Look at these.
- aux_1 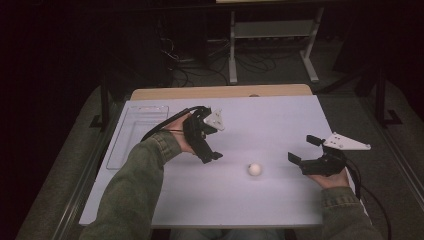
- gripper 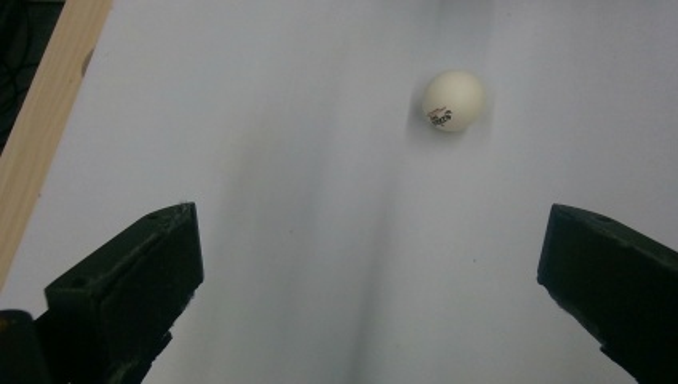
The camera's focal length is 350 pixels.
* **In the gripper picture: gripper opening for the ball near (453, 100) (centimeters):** 4.0
